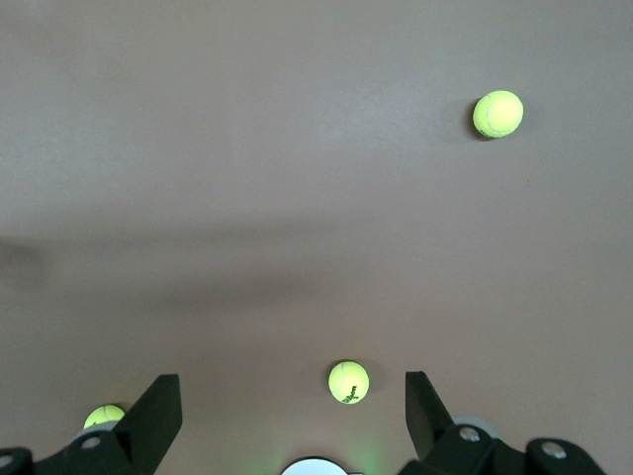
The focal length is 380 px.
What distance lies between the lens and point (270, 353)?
26.83 inches

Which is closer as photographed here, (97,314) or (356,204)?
(356,204)

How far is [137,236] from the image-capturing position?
646mm

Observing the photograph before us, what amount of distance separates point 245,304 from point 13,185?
17.14 inches

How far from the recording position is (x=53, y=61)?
592 millimetres

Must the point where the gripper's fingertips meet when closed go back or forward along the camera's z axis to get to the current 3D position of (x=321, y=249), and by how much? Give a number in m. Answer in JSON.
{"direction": "forward", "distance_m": 0.477}

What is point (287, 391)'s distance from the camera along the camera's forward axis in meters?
0.695

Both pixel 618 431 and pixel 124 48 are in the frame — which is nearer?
pixel 124 48

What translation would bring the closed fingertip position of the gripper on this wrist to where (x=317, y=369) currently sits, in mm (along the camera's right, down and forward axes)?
(9, 174, 521)

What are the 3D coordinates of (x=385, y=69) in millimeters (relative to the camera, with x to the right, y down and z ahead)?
(101, -258, 581)

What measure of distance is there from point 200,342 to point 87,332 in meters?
0.206

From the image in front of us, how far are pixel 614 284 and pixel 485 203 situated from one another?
26.5cm

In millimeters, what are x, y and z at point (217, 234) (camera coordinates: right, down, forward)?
(-170, -8, 641)

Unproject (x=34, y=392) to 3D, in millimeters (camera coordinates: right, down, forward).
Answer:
(-534, 288, 711)

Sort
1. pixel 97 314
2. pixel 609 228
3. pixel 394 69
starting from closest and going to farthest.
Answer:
pixel 394 69 < pixel 609 228 < pixel 97 314

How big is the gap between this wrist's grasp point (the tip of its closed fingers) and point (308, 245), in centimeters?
47.9

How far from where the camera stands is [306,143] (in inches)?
23.90

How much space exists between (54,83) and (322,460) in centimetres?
79.8

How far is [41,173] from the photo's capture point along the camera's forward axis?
0.629m

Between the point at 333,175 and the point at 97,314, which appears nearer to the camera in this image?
the point at 333,175

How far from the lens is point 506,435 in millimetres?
701

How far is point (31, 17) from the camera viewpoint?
0.580m

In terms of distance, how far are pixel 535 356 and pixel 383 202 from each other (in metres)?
0.387

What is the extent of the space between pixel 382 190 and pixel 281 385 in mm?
391

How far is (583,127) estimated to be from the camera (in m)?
0.588

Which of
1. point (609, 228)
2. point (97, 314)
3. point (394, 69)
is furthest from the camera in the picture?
point (97, 314)

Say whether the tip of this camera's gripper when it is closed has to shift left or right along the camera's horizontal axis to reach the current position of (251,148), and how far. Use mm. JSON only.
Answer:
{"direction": "left", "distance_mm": 97}
